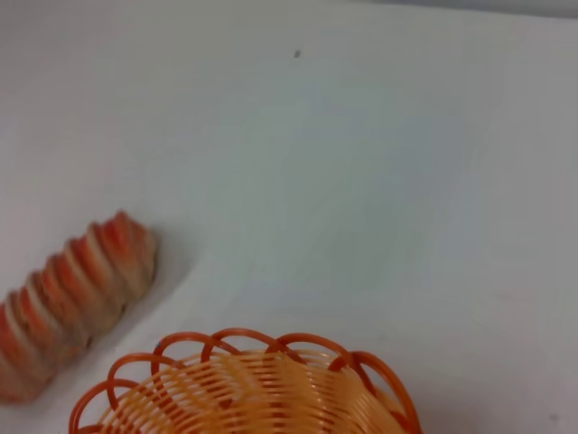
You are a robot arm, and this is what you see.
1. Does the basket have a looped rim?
Yes, the basket's rim is made of loops.
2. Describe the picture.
An orange woven basket with a looped edge and a ridged, reddish and tan bread-like object sit on a plain whitish surface.
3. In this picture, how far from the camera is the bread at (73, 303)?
approximately 0.329 m
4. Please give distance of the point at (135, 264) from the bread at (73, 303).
approximately 0.042 m
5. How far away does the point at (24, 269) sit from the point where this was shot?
approximately 0.415 m
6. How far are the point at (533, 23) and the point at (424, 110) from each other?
approximately 0.086 m
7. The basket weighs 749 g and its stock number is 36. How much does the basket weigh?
The basket weighs 749 g.
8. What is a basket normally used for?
Holding or carrying items.
